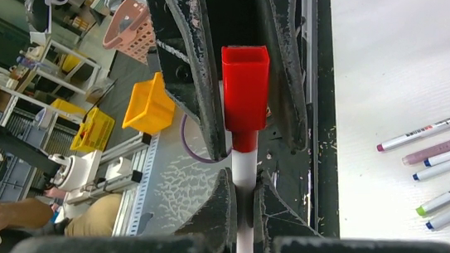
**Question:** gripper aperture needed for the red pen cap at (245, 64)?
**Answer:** 1.2 cm.

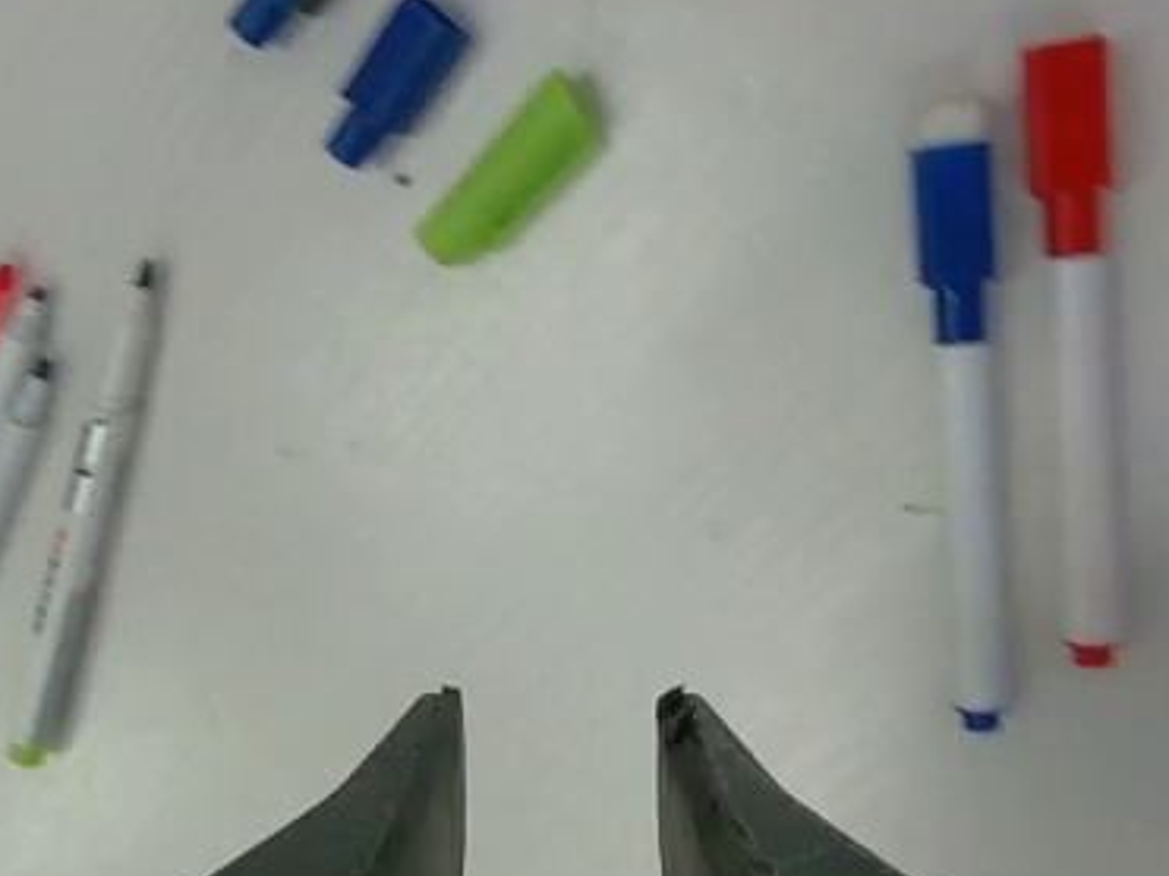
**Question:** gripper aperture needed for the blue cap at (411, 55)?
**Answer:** 1.5 cm.

